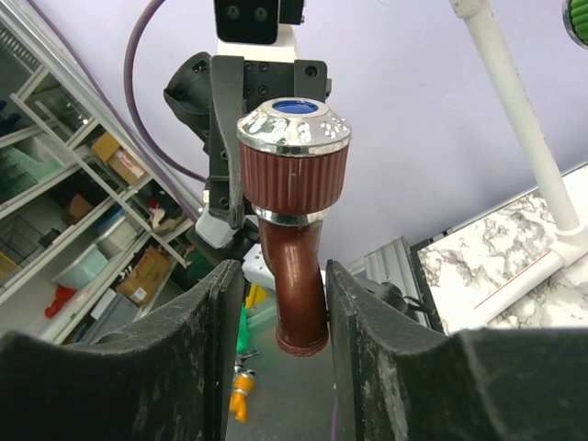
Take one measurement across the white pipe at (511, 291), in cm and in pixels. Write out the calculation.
True size: about 14.1 cm
Edge pixels: (473, 321), (559, 255)
Size in the image = sqrt((559 - 473)^2 + (321 - 255)^2) = 108 px
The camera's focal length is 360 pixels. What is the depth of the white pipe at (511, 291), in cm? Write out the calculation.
Depth = focal length * true size / size in the image = 360 * 14.1 / 108 = 47.0 cm
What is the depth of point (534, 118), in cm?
38.5
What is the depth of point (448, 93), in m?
0.598
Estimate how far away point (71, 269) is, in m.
2.256
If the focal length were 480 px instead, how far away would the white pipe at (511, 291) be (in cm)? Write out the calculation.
Depth = focal length * true size / size in the image = 480 * 14.1 / 108 = 62.7 cm
